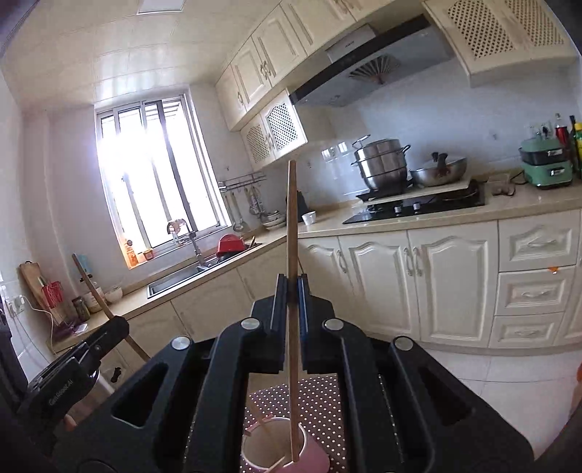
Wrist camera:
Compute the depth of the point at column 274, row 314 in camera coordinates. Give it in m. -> Approx. 0.088 meters
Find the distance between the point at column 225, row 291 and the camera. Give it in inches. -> Approx. 47.2 inches
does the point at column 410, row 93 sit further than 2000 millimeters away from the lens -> No
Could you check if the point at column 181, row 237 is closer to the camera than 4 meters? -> Yes
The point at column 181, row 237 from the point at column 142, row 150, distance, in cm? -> Approx. 84.9 centimeters
